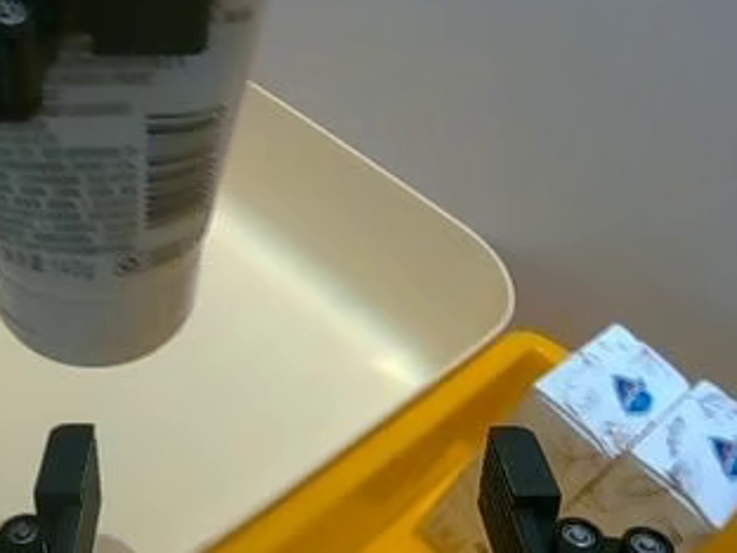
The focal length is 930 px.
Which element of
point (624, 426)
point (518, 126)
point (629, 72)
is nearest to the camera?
point (624, 426)

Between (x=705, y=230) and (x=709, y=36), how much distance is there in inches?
2.85

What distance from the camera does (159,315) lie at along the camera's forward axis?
7.70 inches

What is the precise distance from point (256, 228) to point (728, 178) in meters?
0.242

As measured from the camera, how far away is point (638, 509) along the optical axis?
31.6 centimetres

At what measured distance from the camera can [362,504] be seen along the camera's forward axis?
334 millimetres

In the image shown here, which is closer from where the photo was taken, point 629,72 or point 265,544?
point 265,544

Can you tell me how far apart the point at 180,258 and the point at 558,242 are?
0.256 metres

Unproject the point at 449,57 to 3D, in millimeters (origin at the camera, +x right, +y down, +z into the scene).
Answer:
(34, -96, 414)

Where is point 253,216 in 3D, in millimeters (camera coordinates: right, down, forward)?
(-64, -33, 508)

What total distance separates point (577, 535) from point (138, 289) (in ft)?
0.305

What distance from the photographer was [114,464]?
374 mm

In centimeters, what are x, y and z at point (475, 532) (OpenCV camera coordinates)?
(4.0, 9.8, 36.4)

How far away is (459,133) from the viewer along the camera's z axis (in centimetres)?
42.6

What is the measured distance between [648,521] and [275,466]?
15.4 cm

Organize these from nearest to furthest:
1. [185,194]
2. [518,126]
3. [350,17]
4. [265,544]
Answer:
1. [185,194]
2. [265,544]
3. [518,126]
4. [350,17]

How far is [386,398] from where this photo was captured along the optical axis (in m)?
0.447

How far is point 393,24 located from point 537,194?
0.331ft

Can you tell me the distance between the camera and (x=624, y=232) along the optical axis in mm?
393

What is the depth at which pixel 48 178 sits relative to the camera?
0.507ft

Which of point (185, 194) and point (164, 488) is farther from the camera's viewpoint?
point (164, 488)

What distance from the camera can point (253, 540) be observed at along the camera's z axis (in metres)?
0.282

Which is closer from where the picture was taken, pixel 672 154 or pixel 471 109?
pixel 672 154
